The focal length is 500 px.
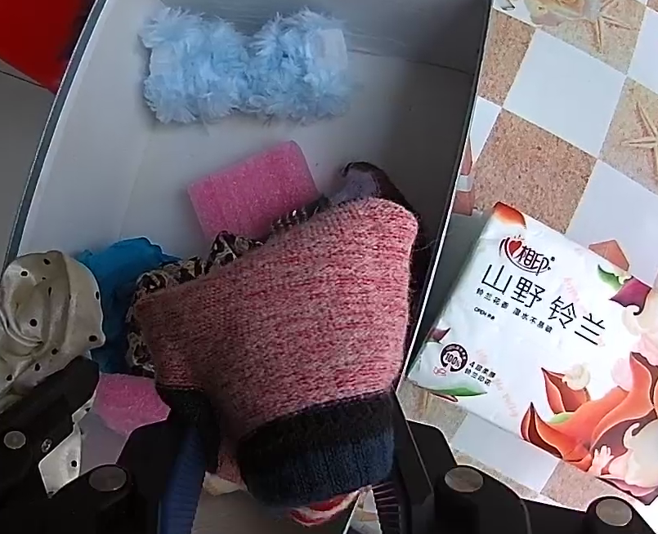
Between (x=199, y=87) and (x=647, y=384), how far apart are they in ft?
0.939

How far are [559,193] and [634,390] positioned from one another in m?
0.124

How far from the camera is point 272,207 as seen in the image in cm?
27.6

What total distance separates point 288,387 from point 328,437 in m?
0.011

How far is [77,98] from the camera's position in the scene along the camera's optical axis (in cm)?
23.7

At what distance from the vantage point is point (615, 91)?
26.5 cm

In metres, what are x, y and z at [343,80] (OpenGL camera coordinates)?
(0.009, 0.101, -0.259)

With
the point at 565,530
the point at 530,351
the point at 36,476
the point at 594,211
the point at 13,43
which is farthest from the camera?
the point at 13,43

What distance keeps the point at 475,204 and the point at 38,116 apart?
3.645 feet

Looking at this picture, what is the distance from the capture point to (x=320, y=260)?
0.314 ft

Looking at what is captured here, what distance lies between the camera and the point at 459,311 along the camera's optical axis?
21.8cm

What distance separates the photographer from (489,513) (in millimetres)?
69

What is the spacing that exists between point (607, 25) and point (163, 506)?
1.136 feet

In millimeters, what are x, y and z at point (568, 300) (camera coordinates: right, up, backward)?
(107, -15, -207)

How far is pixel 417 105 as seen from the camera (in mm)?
286

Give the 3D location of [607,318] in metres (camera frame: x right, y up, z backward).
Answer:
(0.126, -0.024, -0.203)

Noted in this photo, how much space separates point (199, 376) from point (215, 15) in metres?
0.241

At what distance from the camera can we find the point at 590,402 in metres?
0.202

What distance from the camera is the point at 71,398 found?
0.482 ft

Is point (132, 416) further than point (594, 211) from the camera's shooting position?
No

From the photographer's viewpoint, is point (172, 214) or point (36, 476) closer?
point (36, 476)

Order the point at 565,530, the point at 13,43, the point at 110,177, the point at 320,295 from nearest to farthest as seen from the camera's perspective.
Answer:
the point at 565,530, the point at 320,295, the point at 110,177, the point at 13,43

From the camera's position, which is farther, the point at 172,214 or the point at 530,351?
the point at 172,214
